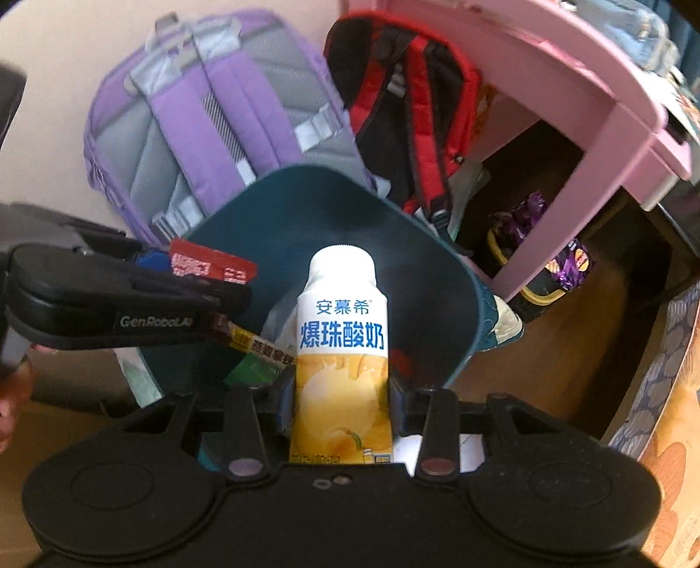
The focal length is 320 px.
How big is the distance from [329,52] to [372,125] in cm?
14.8

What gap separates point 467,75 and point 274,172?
0.294m

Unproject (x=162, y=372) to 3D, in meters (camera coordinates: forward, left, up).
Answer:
(0.216, 0.137, -0.057)

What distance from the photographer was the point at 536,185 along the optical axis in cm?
107.6

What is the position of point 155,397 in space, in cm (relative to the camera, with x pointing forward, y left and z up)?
(46.7, 31.8, -16.9)

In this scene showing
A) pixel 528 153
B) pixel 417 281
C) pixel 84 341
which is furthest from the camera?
pixel 528 153

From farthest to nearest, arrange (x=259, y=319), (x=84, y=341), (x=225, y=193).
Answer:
(x=259, y=319), (x=225, y=193), (x=84, y=341)

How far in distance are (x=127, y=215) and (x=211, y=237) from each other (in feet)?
0.597

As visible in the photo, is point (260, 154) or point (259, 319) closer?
point (260, 154)

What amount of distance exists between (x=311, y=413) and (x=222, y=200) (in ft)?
0.963

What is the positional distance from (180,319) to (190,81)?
320mm

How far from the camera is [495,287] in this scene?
24.44 inches

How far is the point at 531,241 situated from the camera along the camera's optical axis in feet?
1.518

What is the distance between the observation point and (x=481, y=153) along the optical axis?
2.646ft

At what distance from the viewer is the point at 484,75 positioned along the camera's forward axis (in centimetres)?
34.3

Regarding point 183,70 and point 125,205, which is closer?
point 183,70

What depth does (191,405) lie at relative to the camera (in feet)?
0.263

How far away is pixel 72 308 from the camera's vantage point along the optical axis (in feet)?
0.216

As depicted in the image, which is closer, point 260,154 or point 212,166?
point 212,166

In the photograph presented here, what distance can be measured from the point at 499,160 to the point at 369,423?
1.073m

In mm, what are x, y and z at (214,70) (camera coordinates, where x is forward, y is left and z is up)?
(281, 145, 257)

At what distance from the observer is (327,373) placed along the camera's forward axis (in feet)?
0.393

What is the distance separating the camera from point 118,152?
0.912 feet
